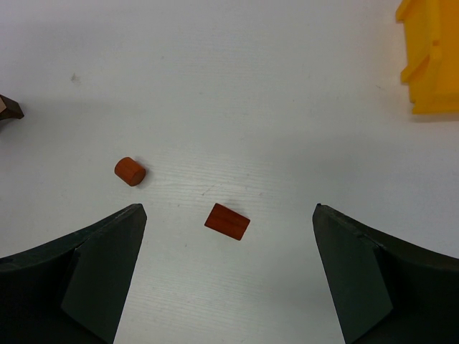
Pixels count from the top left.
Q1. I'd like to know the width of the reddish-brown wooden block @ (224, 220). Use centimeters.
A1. 2.9

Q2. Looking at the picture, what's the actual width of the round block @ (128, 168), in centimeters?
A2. 3.7

